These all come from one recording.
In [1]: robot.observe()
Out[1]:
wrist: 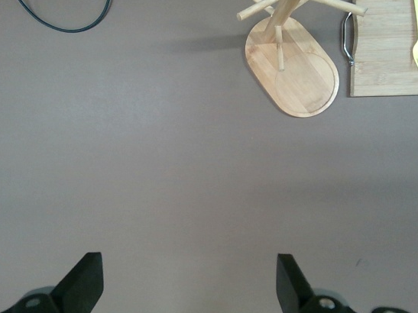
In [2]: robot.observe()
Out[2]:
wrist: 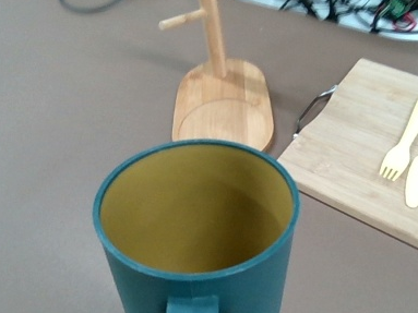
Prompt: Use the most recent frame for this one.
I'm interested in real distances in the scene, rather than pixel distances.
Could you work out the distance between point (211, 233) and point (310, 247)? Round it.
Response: 26 centimetres

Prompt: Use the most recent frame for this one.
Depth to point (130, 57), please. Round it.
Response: 74 centimetres

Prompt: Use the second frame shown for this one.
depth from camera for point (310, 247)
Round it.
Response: 45 centimetres

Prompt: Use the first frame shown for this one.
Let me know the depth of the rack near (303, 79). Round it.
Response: 59 centimetres

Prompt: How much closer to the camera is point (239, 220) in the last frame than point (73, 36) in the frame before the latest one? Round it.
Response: 40 centimetres

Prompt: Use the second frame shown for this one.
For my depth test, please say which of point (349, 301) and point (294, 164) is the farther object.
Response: point (294, 164)

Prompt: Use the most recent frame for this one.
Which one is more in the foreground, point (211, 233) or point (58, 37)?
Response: point (211, 233)

